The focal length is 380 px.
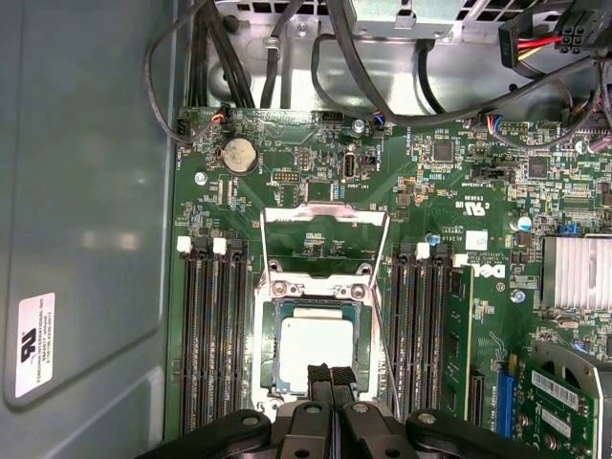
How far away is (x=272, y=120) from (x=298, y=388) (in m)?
0.16

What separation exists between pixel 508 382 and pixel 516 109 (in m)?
0.17

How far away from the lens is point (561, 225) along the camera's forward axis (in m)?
0.23

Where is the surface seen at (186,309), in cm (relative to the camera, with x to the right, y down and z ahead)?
(-7.1, 4.5, 22.7)

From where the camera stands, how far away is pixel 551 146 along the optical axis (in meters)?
0.23

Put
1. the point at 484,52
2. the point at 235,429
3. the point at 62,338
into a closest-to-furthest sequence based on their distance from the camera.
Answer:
1. the point at 235,429
2. the point at 62,338
3. the point at 484,52

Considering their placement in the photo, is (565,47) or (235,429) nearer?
(235,429)

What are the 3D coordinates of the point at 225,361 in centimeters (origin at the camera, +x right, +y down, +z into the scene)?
(-4.9, 7.7, 22.8)

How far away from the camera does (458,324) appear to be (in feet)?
0.68

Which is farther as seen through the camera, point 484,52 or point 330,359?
point 484,52

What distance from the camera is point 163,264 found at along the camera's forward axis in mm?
224

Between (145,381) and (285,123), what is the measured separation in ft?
0.56

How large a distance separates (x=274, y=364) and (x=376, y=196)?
118mm

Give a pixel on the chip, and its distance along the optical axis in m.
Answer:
(315,350), 0.221 m

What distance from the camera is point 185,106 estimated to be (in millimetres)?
232

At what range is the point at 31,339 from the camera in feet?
0.39

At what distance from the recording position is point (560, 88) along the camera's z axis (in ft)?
0.73

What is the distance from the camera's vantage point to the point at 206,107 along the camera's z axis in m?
0.23

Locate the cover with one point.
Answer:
(324,212)
